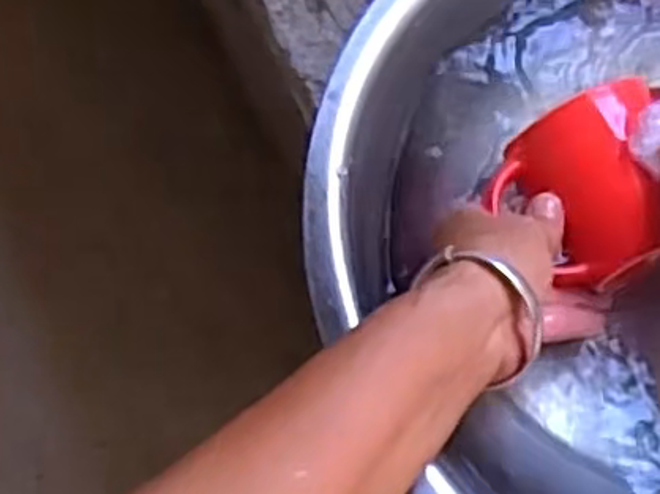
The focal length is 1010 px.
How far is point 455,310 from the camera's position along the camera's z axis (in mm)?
377

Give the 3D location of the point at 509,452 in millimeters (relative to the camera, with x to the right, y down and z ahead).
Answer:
(85, 97, 478)

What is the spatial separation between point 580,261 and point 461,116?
9.4 centimetres

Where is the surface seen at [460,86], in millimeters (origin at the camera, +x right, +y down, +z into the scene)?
(65, -80, 497)

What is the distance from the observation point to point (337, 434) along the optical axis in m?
0.340

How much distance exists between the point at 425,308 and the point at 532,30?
20.2 centimetres

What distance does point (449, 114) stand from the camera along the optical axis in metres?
0.499

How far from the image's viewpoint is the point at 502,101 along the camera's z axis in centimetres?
50.0

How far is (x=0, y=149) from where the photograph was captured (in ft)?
5.498

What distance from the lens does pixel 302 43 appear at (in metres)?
0.590

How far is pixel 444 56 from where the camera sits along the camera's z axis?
0.498 m

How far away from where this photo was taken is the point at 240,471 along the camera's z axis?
328mm

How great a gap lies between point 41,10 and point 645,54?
1.418 m

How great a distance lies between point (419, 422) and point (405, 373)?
19 mm

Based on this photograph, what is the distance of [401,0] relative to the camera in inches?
17.98

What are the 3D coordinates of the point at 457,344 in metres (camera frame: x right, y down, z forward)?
(0.047, 0.036, 0.375)
